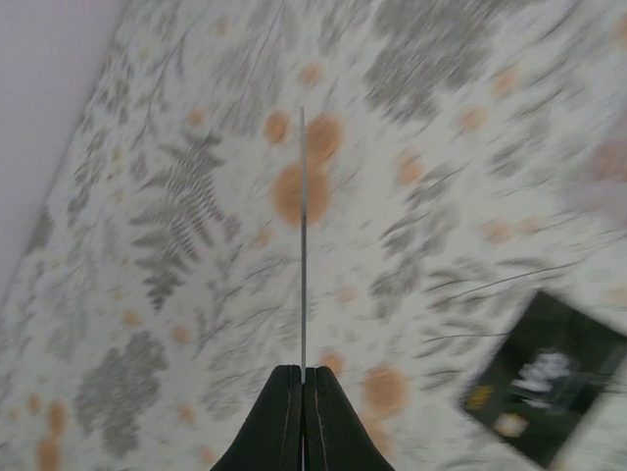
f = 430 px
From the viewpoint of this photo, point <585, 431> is 8.8 inches away.
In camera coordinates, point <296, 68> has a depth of 12.4 inches.
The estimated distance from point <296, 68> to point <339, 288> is 6.5 inches.
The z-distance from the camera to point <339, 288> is 11.3 inches.
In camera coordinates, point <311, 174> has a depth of 11.9 inches.
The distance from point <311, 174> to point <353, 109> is 2.1 inches.
